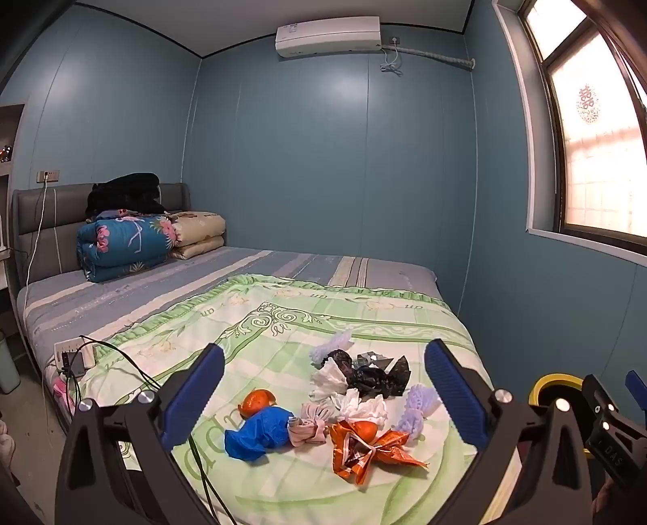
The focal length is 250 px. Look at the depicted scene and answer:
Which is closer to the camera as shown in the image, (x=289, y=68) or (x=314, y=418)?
(x=314, y=418)

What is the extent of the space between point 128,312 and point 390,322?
959mm

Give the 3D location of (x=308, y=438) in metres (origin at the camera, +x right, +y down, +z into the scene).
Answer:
(-0.022, 0.245, 0.312)

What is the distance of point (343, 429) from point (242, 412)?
0.618 ft

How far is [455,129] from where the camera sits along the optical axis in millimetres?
1442

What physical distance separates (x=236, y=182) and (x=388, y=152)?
4.296 feet

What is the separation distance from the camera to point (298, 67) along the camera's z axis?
161.2cm

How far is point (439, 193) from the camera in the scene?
5.284 feet

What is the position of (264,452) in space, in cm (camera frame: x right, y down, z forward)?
(-8.1, 24.4, 27.1)

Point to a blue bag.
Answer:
(259, 438)

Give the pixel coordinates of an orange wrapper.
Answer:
(364, 448)

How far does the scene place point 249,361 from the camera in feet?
1.768

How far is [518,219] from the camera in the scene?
91.5cm

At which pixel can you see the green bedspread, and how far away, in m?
(283, 323), 0.723 m

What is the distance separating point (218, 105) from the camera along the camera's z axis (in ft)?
6.149

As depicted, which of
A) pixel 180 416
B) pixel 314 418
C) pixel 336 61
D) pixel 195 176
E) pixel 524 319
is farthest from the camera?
pixel 195 176

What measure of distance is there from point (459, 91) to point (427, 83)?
0.273m

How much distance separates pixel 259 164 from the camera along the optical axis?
1.921 meters

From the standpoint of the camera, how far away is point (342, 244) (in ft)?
6.256
